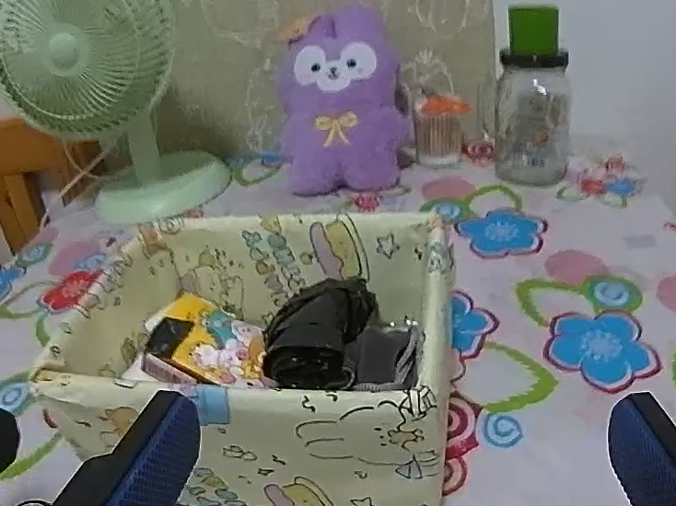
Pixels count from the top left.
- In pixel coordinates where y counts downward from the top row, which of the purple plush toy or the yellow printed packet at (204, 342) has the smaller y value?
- the purple plush toy
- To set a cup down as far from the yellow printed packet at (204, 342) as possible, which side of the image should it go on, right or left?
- right
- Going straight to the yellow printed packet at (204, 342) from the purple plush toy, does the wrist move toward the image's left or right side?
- left
